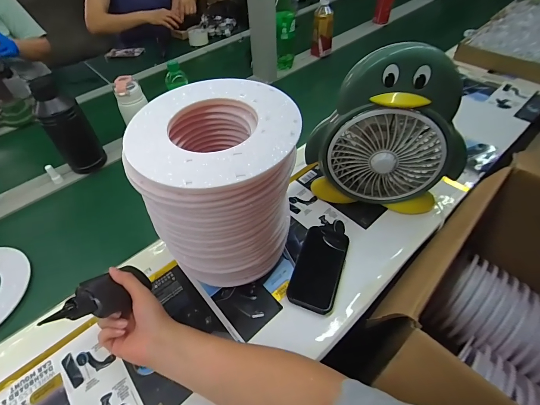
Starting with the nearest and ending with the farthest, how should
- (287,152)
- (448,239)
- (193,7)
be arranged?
1. (287,152)
2. (448,239)
3. (193,7)

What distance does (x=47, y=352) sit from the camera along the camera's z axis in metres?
0.46

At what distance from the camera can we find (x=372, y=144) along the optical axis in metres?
0.51

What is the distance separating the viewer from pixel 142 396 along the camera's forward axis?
0.41m

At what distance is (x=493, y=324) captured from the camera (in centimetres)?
62.3

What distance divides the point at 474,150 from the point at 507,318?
0.39 m

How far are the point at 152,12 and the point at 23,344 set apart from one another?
1265mm

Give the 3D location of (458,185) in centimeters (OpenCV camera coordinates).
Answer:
(40.5, -3.8, 66.9)

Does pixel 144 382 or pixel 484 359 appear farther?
pixel 484 359

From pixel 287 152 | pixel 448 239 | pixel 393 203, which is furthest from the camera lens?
pixel 393 203

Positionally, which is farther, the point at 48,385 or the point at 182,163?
the point at 48,385

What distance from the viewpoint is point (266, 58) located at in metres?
0.96

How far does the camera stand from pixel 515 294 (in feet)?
2.15

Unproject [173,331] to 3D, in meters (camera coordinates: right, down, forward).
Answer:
(-0.124, 0.163, 0.380)

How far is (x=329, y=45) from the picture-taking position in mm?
1088

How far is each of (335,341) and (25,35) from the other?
4.849ft

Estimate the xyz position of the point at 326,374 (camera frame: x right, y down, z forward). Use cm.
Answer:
(6.7, 20.9, 38.0)

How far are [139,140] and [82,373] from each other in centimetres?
36.3

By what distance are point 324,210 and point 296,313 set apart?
0.725ft

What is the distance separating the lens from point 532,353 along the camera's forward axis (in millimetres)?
702

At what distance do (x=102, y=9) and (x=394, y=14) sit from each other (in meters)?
1.60

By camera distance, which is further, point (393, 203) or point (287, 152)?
point (393, 203)

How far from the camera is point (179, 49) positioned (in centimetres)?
123.3
